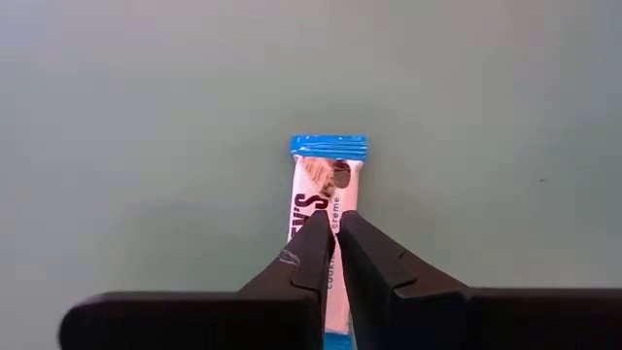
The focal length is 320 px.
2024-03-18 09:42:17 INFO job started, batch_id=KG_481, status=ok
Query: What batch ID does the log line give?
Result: The log line gives the batch ID KG_481.
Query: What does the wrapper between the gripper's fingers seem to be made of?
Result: It seems to be made of thin, shiny plastic film.
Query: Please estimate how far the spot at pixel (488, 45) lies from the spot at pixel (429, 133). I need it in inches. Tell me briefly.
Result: 2.2 inches or so.
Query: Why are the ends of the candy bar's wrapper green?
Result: The ends of the wrapper aren't green; they are blue.
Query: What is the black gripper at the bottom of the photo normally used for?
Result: It is normally used for grasping and picking up objects.
